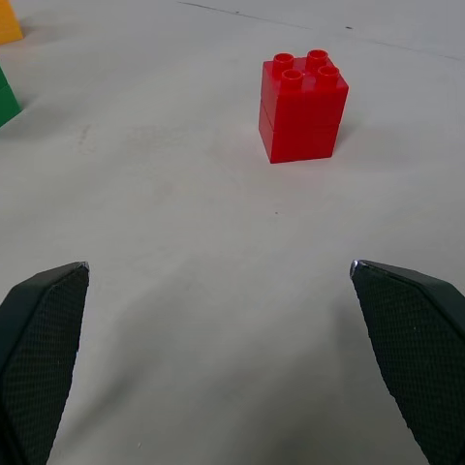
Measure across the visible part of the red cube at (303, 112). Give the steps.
Physical size ≈ 4.6 cm
Edge pixels: (303, 56), (303, 160)
Size in pixels = 160 - 56 = 104 px
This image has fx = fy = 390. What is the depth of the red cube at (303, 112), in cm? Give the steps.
Depth = focal length · physical size / size in pixels = 390 · 4.6 / 104 = 17.2 cm
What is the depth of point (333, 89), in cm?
15.4
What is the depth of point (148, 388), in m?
0.112
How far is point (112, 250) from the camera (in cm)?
14.7
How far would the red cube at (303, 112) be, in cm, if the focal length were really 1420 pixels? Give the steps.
Depth = focal length · physical size / size in pixels = 1420 · 4.6 / 104 = 62.8 cm
